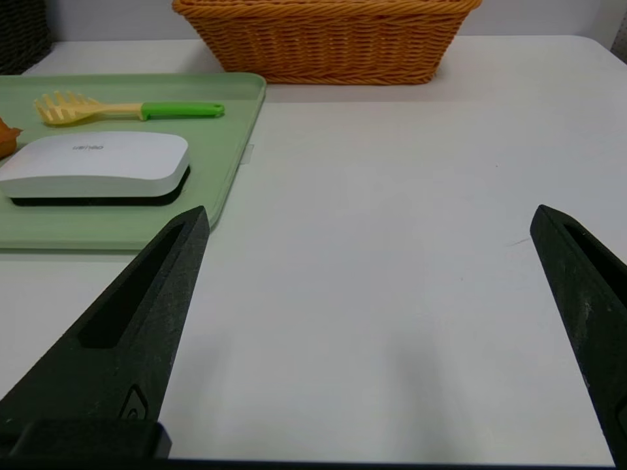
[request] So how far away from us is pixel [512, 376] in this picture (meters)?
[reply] 0.195 meters
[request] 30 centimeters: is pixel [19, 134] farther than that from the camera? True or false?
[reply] true
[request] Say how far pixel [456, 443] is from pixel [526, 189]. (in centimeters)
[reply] 19.7 centimeters
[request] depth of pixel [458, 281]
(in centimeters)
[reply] 23.9 centimeters
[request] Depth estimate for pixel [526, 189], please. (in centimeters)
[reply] 29.9 centimeters
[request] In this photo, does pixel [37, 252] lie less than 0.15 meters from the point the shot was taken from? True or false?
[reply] false
